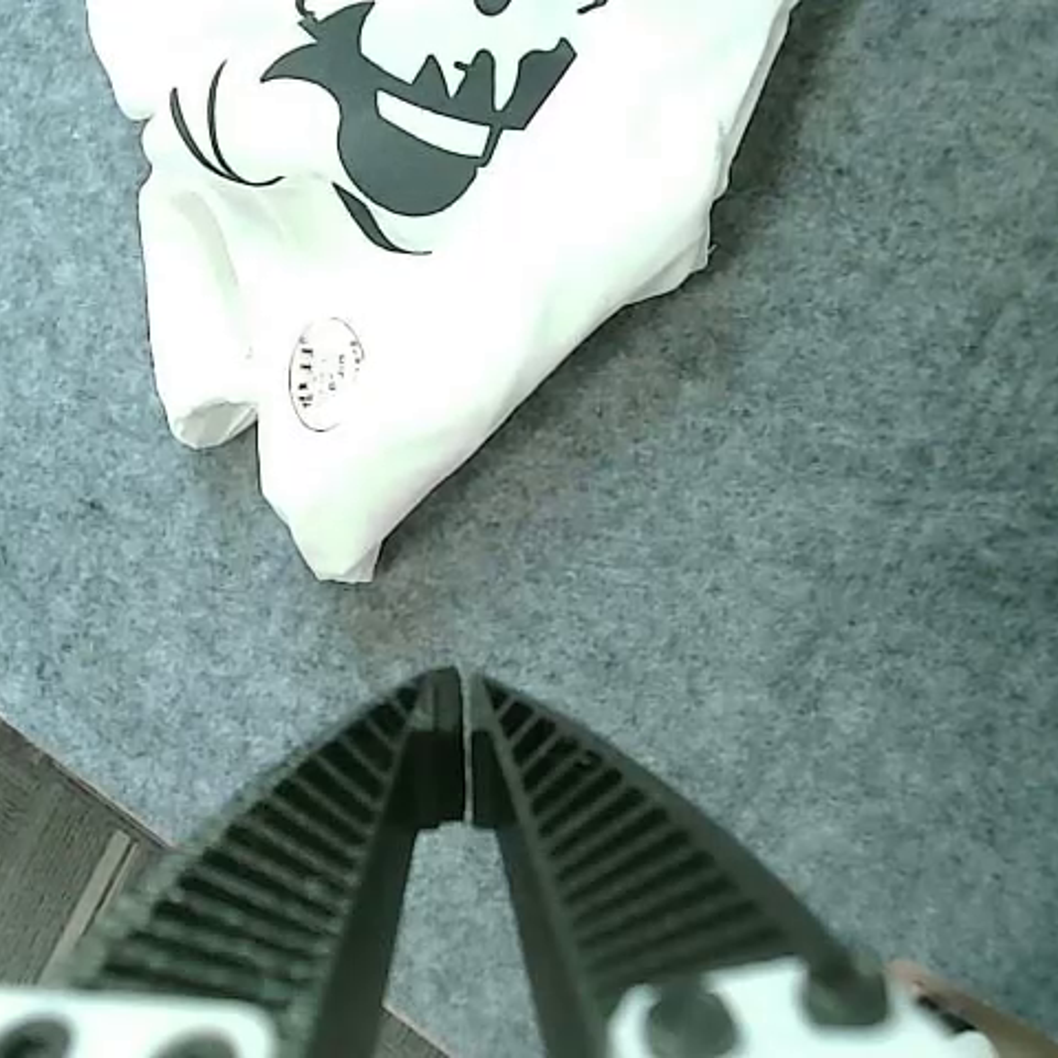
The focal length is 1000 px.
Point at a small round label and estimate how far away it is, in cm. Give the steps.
Position in the image: (327, 362)
Edge pixels: (304, 424), (341, 322)
Size in the image = √((341 − 304)² + (424 − 322)²) = 109 px
Physical size ≈ 2.5 cm
Depth = focal length × physical size ÷ size in the image = 1000 × 2.5 ÷ 109 = 22.9 cm
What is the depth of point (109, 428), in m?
0.26
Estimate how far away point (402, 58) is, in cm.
22.0
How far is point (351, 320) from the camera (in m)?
0.23
